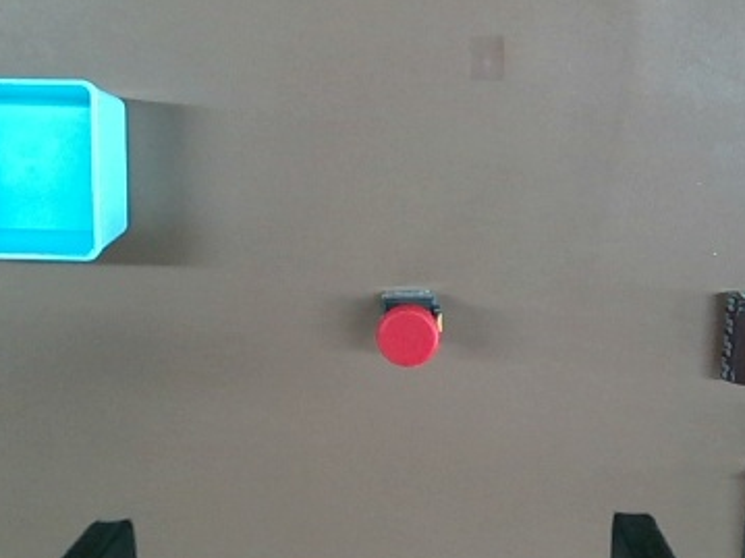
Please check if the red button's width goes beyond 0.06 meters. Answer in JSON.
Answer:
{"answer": false}
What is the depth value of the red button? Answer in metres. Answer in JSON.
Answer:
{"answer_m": 0.492}
